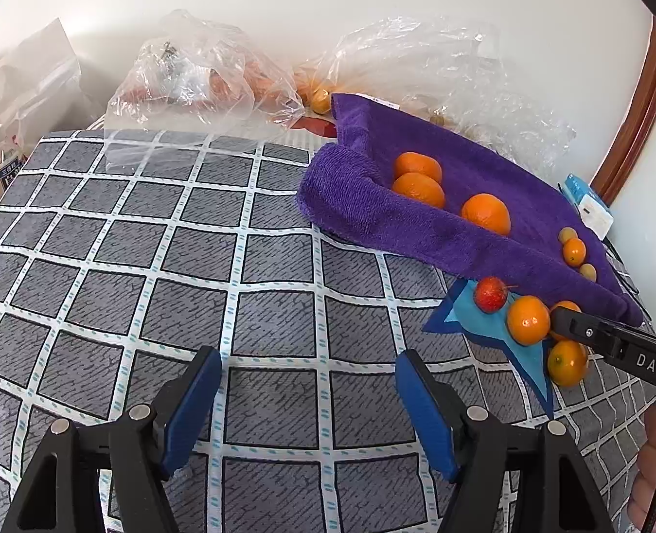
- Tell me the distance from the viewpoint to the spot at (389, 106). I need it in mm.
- Around 328 mm.
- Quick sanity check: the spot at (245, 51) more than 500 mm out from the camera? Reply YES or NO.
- NO
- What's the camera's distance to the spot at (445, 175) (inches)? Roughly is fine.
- 11 in or so.
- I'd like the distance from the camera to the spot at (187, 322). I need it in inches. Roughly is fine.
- 5 in, roughly.
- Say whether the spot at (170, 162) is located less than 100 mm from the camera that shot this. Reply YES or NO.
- NO
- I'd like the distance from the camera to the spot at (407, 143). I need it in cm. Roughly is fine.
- Somewhere near 31 cm.
